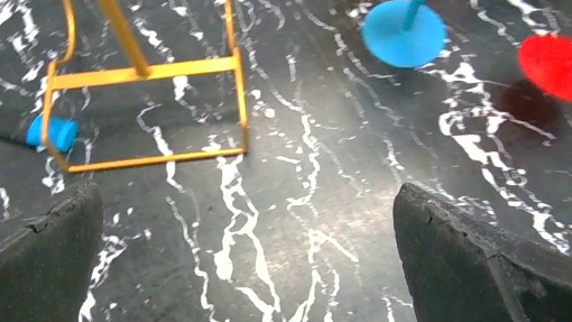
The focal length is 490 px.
If the photo were rotated 90 degrees clockwise, which would be further right: the blue-capped marker at <10, 123> or the stem at <407, 25>?
The stem.

Measuring how far the stem at <407, 25> is from the blue-capped marker at <10, 123>, with the tape's end hooked on the blue-capped marker at <10, 123>, which way does the tape run across the photo: right or left?
Right.

After spinning the image half a turn, is the stem at <407, 25> on the right-hand side?
No.

